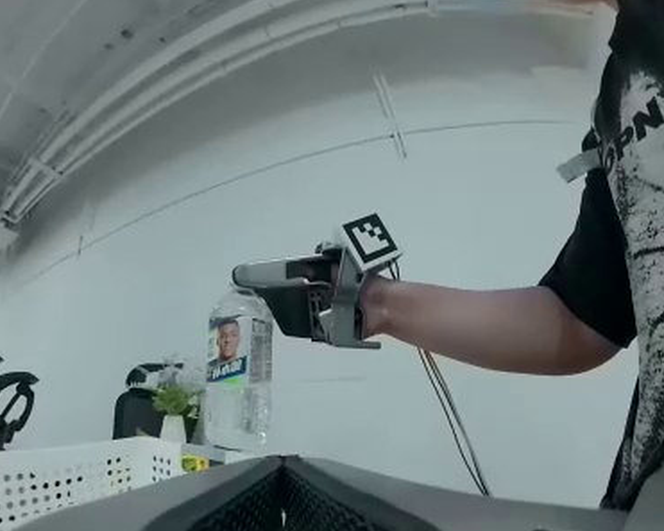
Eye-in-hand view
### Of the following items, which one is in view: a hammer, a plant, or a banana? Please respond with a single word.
Plant

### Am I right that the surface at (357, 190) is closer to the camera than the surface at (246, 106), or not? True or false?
True

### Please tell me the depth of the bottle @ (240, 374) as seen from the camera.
0.24 meters

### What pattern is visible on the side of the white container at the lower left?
Rows of small round holes

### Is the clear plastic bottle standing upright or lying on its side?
The clear plastic bottle is upright.

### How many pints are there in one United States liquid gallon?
Eight pints

